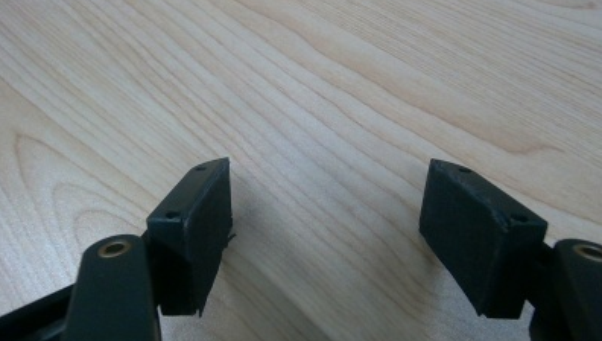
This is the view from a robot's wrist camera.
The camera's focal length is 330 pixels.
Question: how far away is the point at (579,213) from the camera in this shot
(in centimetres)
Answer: 11 centimetres.

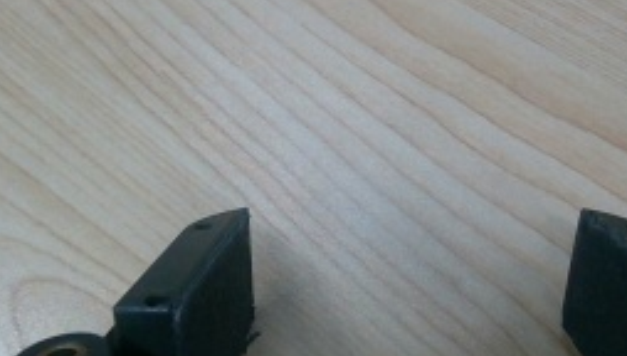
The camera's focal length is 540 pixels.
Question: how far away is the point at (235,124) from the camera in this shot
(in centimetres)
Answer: 14 centimetres.

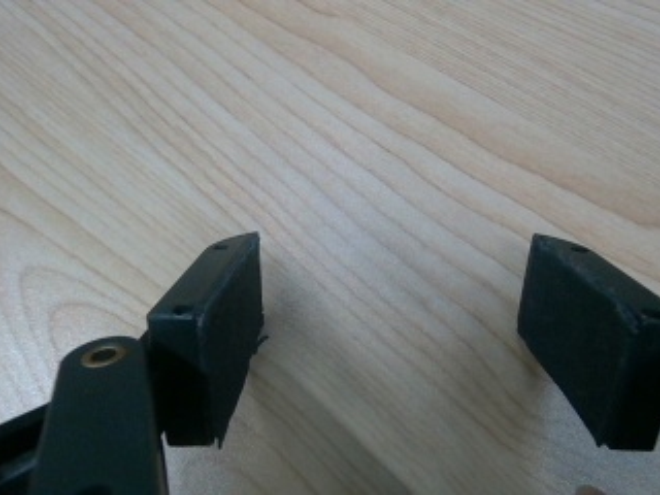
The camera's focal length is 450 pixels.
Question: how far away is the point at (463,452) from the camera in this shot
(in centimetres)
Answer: 9 centimetres.

